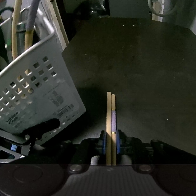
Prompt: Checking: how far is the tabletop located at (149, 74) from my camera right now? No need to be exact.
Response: 24 cm

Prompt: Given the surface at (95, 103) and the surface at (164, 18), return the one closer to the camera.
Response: the surface at (95, 103)

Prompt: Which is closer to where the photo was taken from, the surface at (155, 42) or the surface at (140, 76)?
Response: the surface at (140, 76)

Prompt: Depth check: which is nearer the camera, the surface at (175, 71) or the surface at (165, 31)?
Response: the surface at (175, 71)

